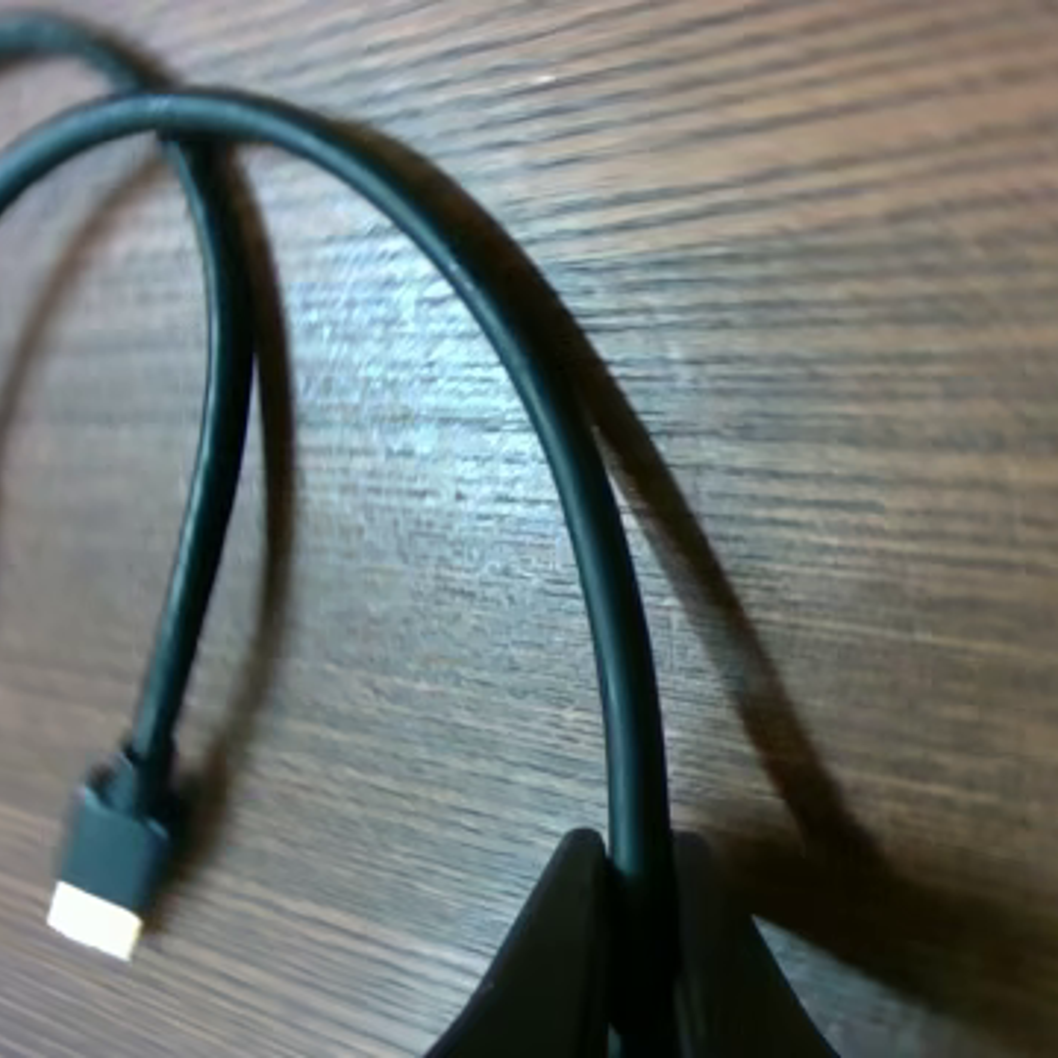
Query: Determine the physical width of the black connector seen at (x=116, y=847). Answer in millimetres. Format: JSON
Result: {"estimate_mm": 15}
